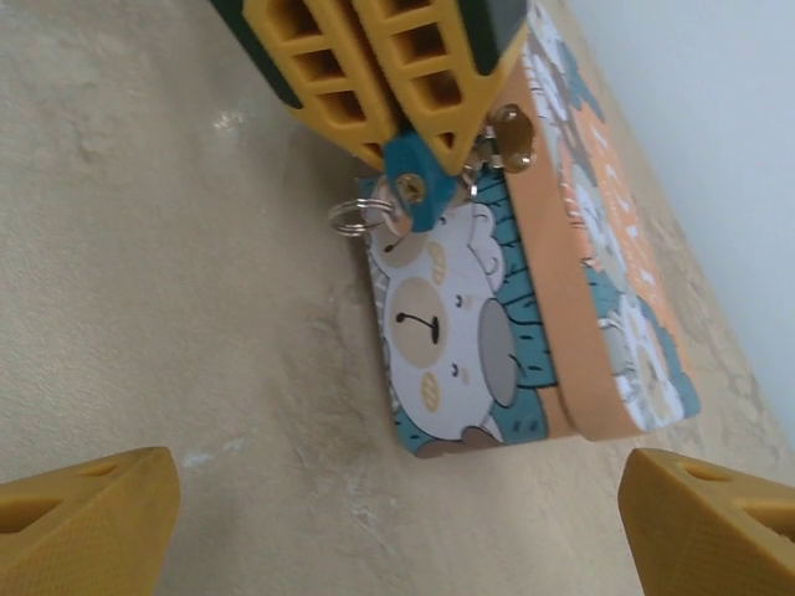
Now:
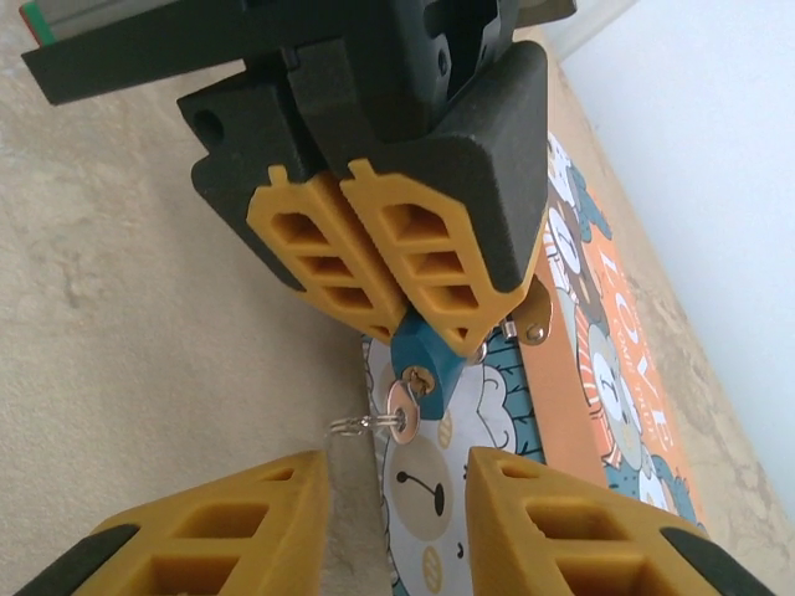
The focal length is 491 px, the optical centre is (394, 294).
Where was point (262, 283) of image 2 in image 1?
[265, 159]
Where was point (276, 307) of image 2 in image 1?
[279, 182]
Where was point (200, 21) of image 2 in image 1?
out of view
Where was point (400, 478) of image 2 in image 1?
[399, 319]
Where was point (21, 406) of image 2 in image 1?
[46, 243]
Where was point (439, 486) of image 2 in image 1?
[435, 318]
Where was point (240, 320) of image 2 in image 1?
[245, 190]
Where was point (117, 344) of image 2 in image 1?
[130, 199]
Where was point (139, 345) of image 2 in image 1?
[151, 202]
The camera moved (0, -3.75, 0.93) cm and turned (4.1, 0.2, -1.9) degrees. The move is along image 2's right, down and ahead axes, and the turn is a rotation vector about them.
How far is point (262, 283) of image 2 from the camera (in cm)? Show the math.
Match in image 1: (265, 159)
Lens distortion: small
Corrected for the turn = (265, 159) rotated by (-4.1, -0.2, 1.9) degrees = (269, 192)
Shift in y = 192 − 283 = -91 px
Pixels from centre = 192 − 294 = -102 px
Depth = (focal length × move down − pixels from centre × move ahead) ÷ shift = (491 × (-3.75) − (-102) × 0.93) ÷ (-91) = (-1841.25 − (-94.86)) ÷ (-91) = -1746.39 ÷ (-91) = 19.2 cm
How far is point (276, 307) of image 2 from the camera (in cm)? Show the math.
Match in image 1: (279, 182)
Lens distortion: small
Corrected for the turn = (279, 182) rotated by (-4.1, -0.2, 1.9) degrees = (282, 215)
Shift in y = 215 − 307 = -92 px
Pixels from centre = 215 − 294 = -79 px
Depth = (focal length × move down − pixels from centre × move ahead) ÷ shift = (491 × (-3.75) − (-79) × 0.93) ÷ (-92) = (-1841.25 − (-73.47)) ÷ (-92) = -1767.78 ÷ (-92) = 19.2 cm
